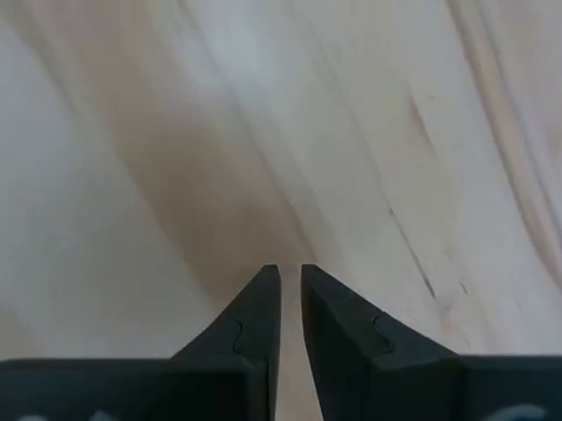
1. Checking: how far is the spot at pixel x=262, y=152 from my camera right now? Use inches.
4.3 inches
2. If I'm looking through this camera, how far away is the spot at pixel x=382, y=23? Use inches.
4.6 inches
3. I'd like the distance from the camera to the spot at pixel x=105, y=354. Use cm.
10.1 centimetres
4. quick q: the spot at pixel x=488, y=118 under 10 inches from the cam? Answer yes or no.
yes
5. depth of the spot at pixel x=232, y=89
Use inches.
4.1 inches
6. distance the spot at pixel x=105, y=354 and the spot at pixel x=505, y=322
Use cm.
13.8 centimetres
